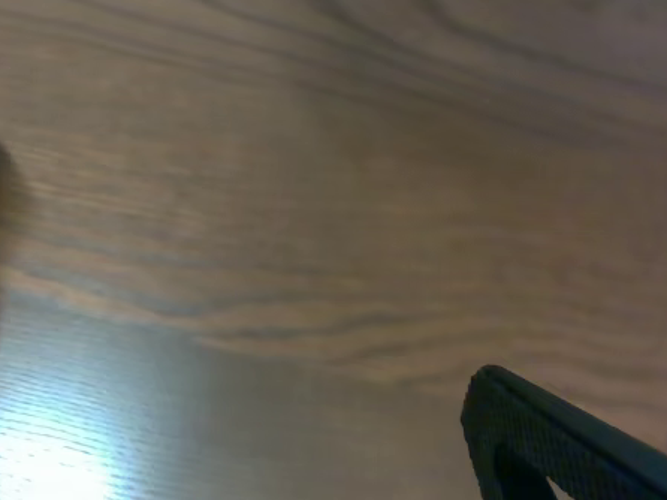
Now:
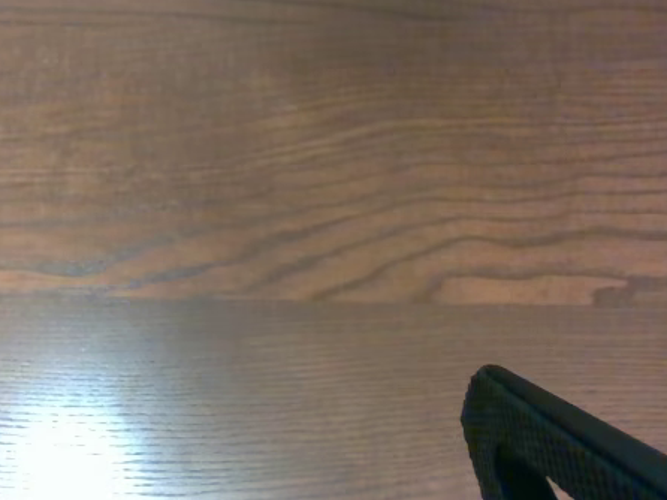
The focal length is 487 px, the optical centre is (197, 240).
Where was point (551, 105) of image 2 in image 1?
[659, 243]
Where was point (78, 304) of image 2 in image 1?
[166, 343]
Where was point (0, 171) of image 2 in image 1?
[114, 199]
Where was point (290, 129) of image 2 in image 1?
[403, 216]
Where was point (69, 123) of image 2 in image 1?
[190, 167]
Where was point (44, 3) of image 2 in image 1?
[187, 47]
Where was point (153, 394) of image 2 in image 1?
[223, 446]
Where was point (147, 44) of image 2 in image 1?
[279, 106]
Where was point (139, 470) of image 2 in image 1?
out of view
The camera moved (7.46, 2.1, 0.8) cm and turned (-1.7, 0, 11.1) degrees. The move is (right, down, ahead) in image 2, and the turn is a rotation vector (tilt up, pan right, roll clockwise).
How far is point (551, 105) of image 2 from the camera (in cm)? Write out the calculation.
In image 1: (659, 243)
Lens distortion: small
With the camera's turn undone = (659, 243) rotated by (1.7, 0, -11.1) degrees = (651, 139)
Shift in x = 651 - 551 = 100 px
Pixels from centre = 651 - 197 = 454 px
Depth = (focal length * move right - pixels from centre * move ahead) / shift = (487 * 7.46 - 454 * 0.8) / 100 = (3633.02 - 363.2) / 100 = 3269.82 / 100 = 32.7 cm
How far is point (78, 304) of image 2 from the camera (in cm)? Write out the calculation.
In image 1: (166, 343)
Lens distortion: small
With the camera's turn undone = (166, 343) rotated by (1.7, 0, -11.1) degrees = (185, 332)
Shift in x = 185 - 78 = 107 px
Pixels from centre = 185 - 197 = -12 px
Depth = (focal length * move right - pixels from centre * move ahead) / shift = (487 * 7.46 - (-12) * 0.8) / 107 = (3633.02 - (-9.6)) / 107 = 3642.62 / 107 = 34.0 cm
